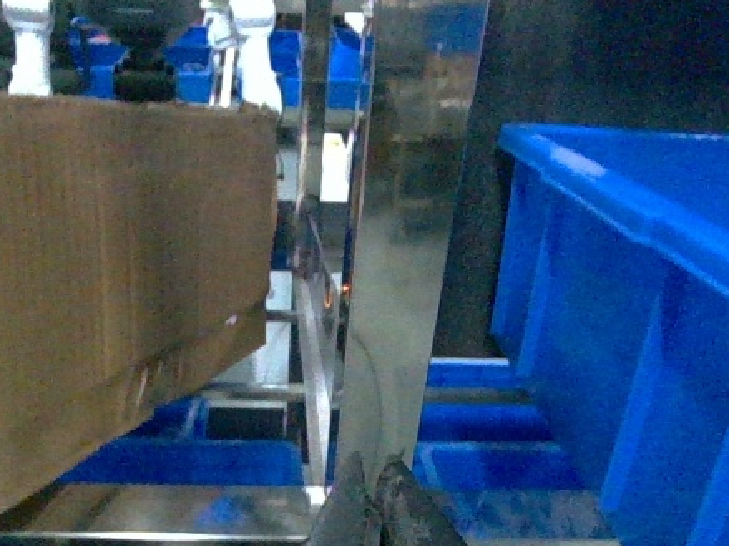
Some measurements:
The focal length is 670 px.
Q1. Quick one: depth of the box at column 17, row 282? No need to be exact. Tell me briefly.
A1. Its depth is about 28 cm.

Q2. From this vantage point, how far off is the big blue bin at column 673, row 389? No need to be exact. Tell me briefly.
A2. Roughly 31 cm.

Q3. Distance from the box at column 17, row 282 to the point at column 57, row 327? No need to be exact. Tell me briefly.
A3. Roughly 4 cm in a straight line.

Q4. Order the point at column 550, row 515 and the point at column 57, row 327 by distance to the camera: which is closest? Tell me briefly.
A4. The point at column 57, row 327 is closer.

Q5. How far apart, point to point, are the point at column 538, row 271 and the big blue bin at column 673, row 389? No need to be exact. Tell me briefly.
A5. Around 16 cm, point to point.

